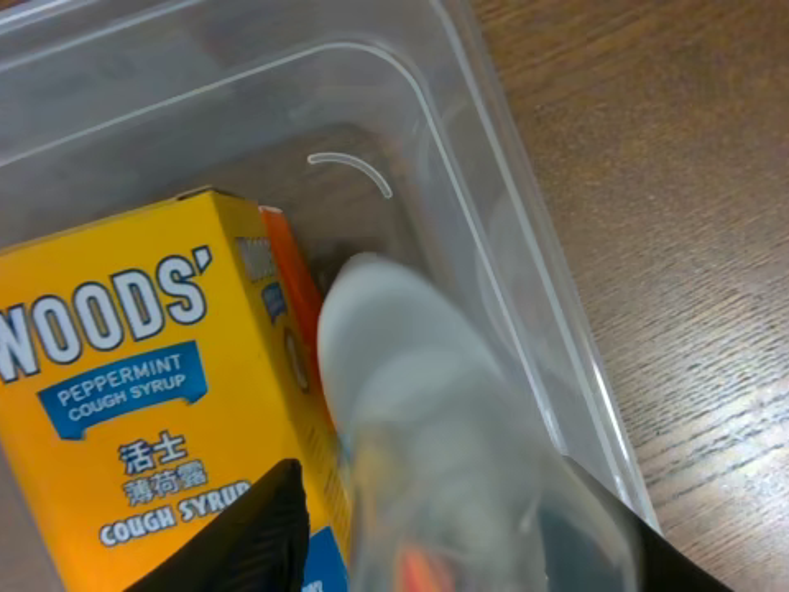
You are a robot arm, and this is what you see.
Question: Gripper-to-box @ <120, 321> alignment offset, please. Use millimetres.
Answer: Left: 60 mm, then up: 22 mm.

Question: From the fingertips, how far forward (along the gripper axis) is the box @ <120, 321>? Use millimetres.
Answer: About 20 mm.

